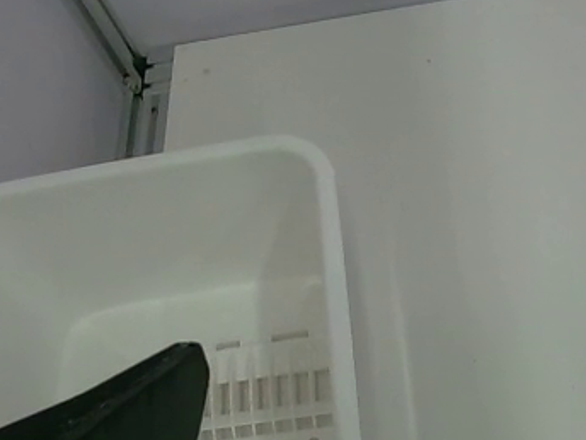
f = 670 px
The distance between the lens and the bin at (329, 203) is 38.9 cm.
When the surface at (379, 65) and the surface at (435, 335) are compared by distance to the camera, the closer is the surface at (435, 335).
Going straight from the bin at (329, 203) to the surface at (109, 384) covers 27.8 cm.
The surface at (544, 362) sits 47.0 cm from the camera.
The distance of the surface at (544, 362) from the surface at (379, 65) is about 34.6 cm.
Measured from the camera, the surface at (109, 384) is 11.9 cm away.
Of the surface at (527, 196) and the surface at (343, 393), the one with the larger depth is the surface at (527, 196).
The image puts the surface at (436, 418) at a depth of 46.9 cm.
